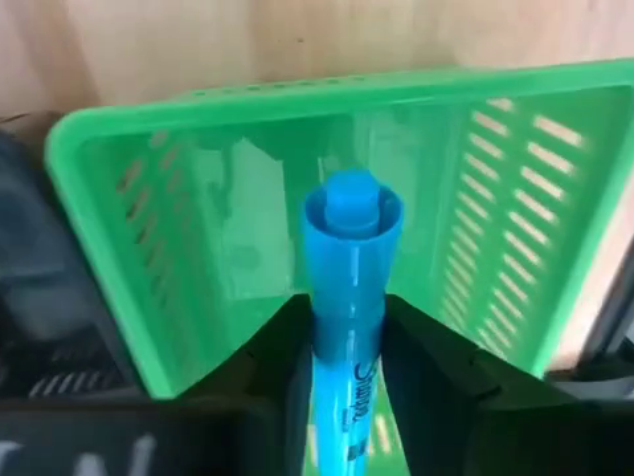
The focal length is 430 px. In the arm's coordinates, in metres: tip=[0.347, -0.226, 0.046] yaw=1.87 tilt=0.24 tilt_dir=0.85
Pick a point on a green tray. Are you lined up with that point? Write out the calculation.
Green tray: pixel (544, 173)
Going straight down, the gripper lands at: (348, 317)
Offset right in the image ≈ 0.050 m
Offset up in the image ≈ 0.033 m
Image right, in the arm's axes = (cos(yaw), sin(yaw)) = (cos(1.87), sin(1.87)) = (-0.295, 0.956)
Image up, in the arm's axes = (-sin(yaw), cos(yaw)) = (-0.956, -0.295)
Move = offset right · image right + offset up · image up = 0.050 · (-0.295, 0.956) + 0.033 · (-0.956, -0.295) = (-0.046, 0.038) m
Goal = tip + move = (0.347, -0.226) + (-0.046, 0.038) = (0.301, -0.188) m
Length of the move = √((-0.046)² + 0.038²) = 0.060 m
Lined up (within 0.02 m)? 0.060 ≥ 0.02, so no
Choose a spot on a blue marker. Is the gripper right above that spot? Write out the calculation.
Blue marker: pixel (347, 318)
Going straight down, the gripper lands at: (348, 317)
Offset right in the image ≈ -0.005 m
Offset up in the image ≈ 0.017 m
Image right, in the arm's axes = (cos(yaw), sin(yaw)) = (cos(1.87), sin(1.87)) = (-0.295, 0.956)
Image up, in the arm's axes = (-sin(yaw), cos(yaw)) = (-0.956, -0.295)
Move = offset right · image right + offset up · image up = -0.005 · (-0.295, 0.956) + 0.017 · (-0.956, -0.295) = (-0.015, -0.010) m
Goal = tip + move = (0.347, -0.226) + (-0.015, -0.010) = (0.332, -0.236) m
Length of the move = √((-0.015)² + (-0.010)²) = 0.018 m
Lined up (within 0.02 m)? 0.018 < 0.02, so yes
